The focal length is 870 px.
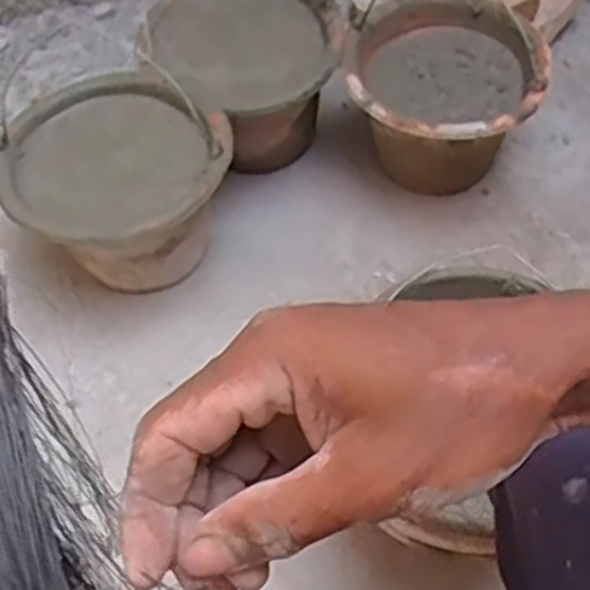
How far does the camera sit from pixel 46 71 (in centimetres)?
134.0

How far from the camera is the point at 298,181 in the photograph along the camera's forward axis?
115.7 centimetres

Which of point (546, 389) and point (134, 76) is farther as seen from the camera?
point (134, 76)

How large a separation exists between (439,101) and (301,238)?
0.786 ft

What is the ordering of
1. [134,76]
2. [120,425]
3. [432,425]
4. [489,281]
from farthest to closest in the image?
1. [134,76]
2. [120,425]
3. [489,281]
4. [432,425]

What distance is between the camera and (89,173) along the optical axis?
3.343ft

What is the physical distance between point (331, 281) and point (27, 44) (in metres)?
0.625

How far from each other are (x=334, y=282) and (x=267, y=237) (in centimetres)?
11.5

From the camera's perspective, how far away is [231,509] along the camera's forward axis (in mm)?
252

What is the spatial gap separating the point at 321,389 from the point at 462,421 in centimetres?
4.2

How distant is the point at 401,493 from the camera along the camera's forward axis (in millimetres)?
242

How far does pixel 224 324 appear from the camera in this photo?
41.19 inches

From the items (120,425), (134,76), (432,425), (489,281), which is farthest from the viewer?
(134,76)

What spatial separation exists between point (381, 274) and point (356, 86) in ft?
0.723

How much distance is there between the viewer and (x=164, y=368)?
1.007 m

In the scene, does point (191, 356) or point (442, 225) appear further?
point (442, 225)

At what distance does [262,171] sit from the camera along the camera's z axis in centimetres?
114.6

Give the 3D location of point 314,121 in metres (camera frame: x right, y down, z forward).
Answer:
(0.027, -0.220, 1.147)

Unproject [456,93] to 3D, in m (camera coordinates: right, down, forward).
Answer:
(0.201, -0.248, 1.092)

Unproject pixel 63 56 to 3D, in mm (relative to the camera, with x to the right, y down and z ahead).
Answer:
(-333, -342, 1349)

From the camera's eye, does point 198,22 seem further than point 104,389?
Yes

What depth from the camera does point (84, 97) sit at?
1070 millimetres

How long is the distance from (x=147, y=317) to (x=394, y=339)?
810 mm
